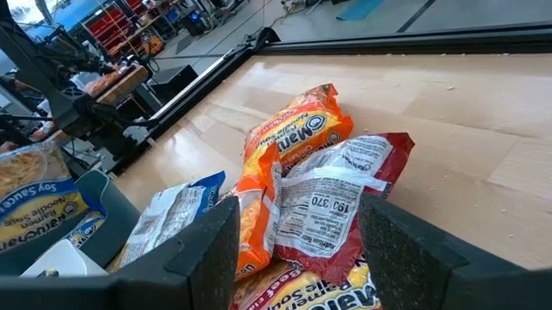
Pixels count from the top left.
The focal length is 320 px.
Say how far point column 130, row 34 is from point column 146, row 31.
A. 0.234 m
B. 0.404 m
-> A.
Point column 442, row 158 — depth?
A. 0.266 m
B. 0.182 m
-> A.
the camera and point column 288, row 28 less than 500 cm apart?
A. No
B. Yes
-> B.
